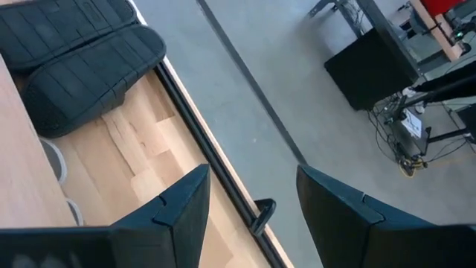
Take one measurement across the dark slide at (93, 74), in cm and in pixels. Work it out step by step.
Physical size: about 10.0 cm
Opposite edges: (79, 48), (112, 108)
Size in pixels = sqrt((112 - 79)^2 + (108 - 48)^2) = 68 px
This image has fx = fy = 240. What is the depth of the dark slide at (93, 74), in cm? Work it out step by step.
Distance = focal length * physical size / size in pixels = 240 * 10.0 / 68 = 35.3 cm
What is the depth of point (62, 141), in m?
0.36
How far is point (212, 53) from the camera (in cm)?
175.5
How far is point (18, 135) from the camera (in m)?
0.21
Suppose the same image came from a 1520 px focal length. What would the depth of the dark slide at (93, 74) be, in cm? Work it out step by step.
Distance = focal length * physical size / size in pixels = 1520 * 10.0 / 68 = 223.5 cm
